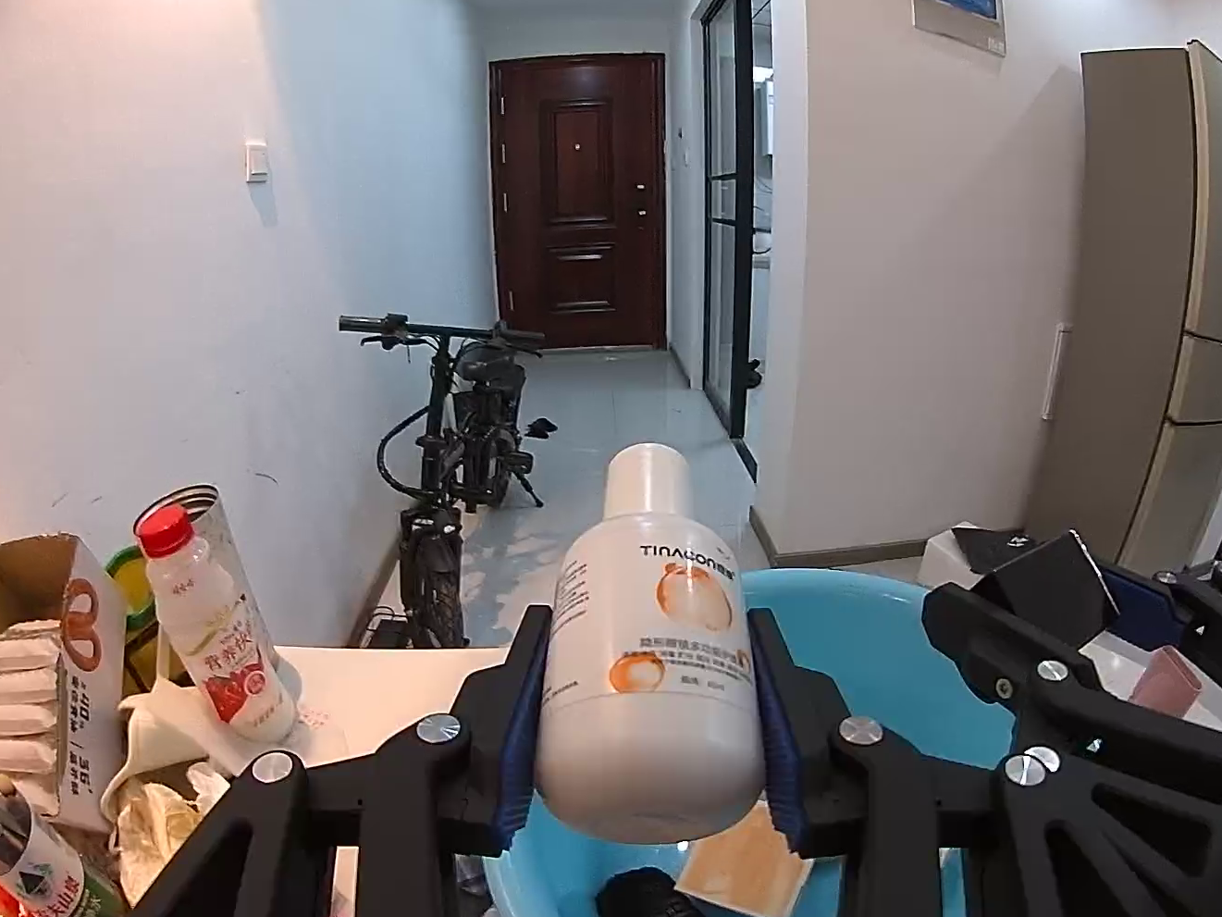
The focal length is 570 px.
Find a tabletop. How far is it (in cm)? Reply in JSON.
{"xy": [388, 673], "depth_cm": 41.6}
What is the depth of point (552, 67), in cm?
302.0
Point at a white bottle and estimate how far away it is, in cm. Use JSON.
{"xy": [652, 663], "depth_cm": 8.2}
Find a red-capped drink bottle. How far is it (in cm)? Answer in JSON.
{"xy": [213, 626], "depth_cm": 27.9}
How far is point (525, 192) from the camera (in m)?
3.40
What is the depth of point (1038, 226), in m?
1.26
